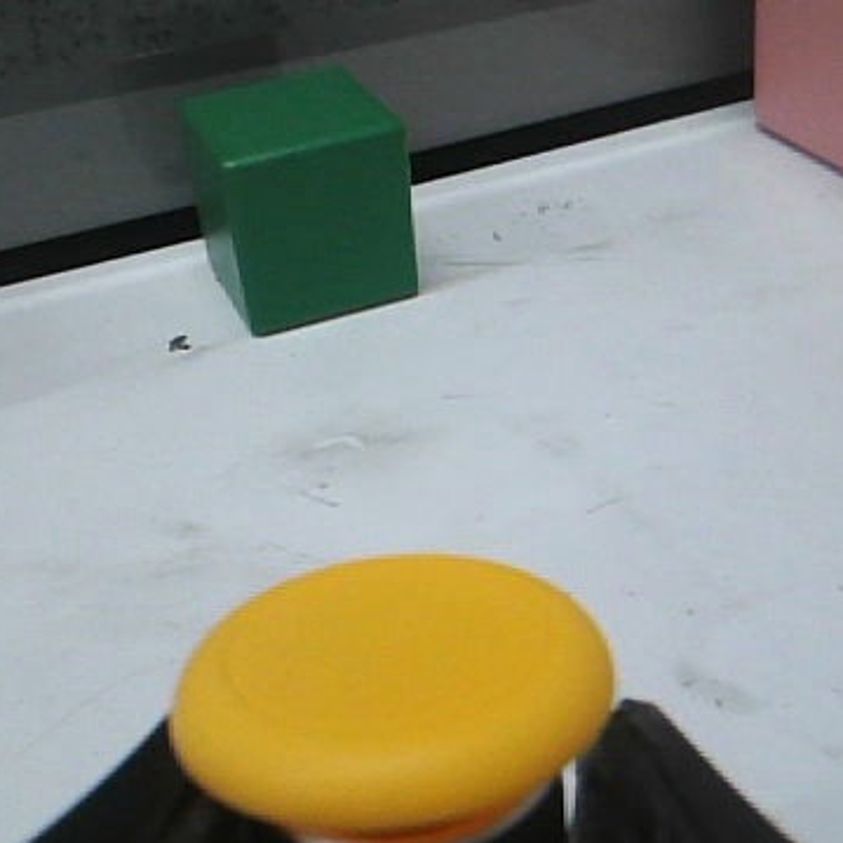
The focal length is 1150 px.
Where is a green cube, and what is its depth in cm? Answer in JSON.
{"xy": [299, 158], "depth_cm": 28.3}
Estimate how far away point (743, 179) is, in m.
0.363
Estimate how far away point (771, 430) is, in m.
0.264
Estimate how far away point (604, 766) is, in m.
0.105
